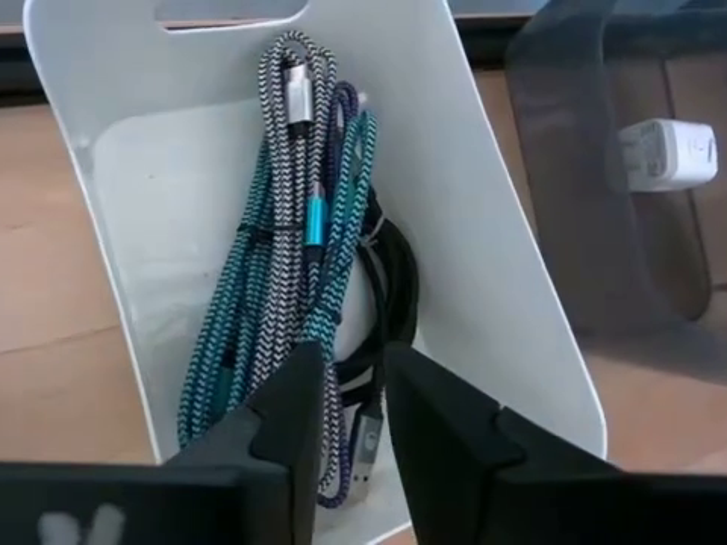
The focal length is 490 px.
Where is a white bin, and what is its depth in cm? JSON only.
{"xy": [480, 227], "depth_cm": 18.1}
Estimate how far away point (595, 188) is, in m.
0.220
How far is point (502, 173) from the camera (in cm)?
17.0
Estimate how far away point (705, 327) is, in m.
0.270
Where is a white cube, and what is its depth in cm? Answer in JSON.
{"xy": [668, 152], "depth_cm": 23.6}
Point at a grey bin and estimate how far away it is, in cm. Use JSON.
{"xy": [592, 167], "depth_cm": 22.1}
